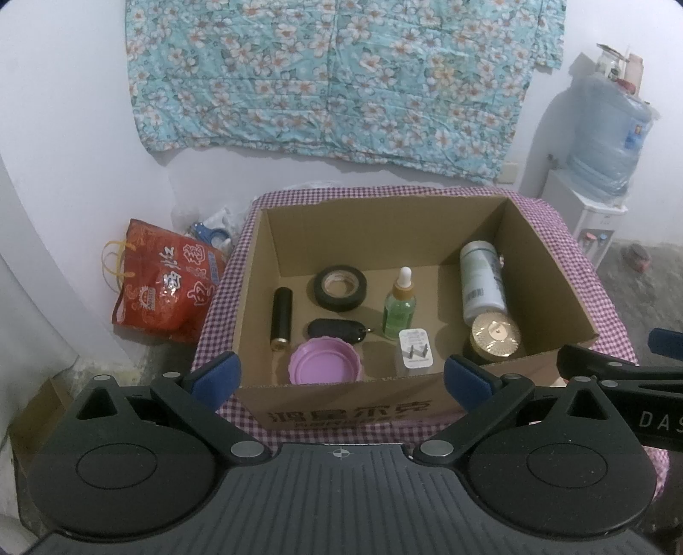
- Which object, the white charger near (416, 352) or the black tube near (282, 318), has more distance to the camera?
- That's the black tube.
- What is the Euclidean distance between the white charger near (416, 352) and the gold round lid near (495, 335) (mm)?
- Close to 86 millimeters.
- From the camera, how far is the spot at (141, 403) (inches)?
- That's 3.0 inches.
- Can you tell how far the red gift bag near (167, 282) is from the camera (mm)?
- 672 millimeters or so.
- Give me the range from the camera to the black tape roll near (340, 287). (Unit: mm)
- I'd say 384 millimeters.
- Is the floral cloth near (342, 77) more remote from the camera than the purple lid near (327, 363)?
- Yes.
